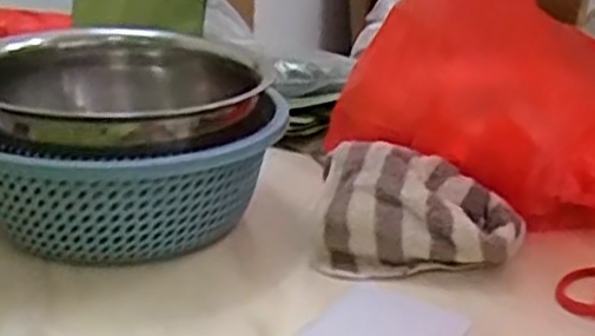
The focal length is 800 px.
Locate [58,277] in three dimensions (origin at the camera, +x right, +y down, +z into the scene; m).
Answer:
(-0.203, 0.095, 0.722)

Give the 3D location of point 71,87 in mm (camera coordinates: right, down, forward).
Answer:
(-217, -77, 826)

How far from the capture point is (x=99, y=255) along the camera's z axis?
71.9cm

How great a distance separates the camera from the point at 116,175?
0.66 m

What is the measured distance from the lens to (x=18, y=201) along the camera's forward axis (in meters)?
0.69

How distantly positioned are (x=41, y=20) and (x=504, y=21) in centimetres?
82.7

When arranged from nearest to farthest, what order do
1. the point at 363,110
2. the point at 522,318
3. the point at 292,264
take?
1. the point at 522,318
2. the point at 292,264
3. the point at 363,110

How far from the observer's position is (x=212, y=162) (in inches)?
27.33

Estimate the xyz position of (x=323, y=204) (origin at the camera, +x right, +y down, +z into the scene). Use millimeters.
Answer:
(25, 35, 768)

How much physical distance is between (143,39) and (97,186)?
10.06 inches

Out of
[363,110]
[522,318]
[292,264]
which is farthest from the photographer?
[363,110]

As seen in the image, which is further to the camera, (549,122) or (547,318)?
(549,122)

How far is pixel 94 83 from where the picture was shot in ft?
2.71

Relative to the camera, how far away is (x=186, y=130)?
2.463 feet

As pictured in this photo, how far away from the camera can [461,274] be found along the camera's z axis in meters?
0.73

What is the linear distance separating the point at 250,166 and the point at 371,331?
204 mm

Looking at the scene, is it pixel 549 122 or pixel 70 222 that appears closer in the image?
pixel 70 222

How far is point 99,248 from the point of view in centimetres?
71.3

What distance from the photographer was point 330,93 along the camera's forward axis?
107.8 centimetres

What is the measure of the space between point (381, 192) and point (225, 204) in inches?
5.55

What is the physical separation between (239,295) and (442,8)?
0.33 meters

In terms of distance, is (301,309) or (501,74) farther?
(501,74)

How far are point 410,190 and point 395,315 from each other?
119 millimetres
